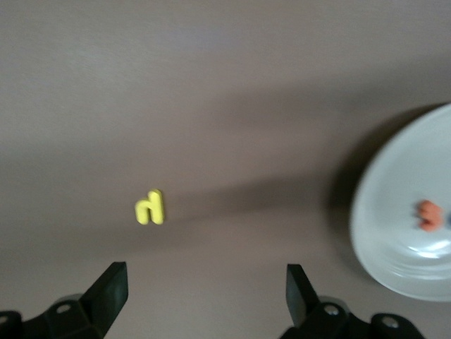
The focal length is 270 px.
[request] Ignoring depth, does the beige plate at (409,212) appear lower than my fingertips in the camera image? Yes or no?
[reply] no
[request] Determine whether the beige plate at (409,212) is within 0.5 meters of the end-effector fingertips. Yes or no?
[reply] yes
